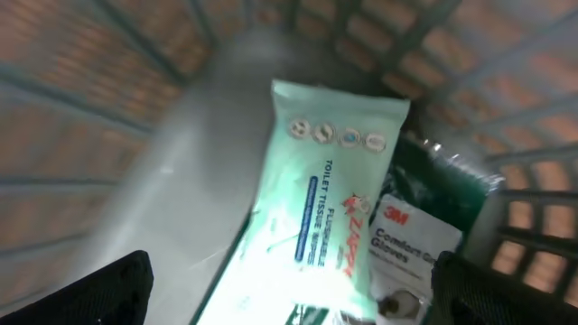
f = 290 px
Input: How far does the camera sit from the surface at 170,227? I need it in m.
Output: 0.192 meters
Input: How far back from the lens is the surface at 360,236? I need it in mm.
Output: 170 millimeters
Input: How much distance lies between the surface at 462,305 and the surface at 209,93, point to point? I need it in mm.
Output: 176 millimeters
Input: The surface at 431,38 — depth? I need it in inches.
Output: 5.6 inches
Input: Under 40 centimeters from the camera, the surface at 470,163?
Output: yes
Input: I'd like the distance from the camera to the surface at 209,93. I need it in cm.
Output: 19.5 centimeters
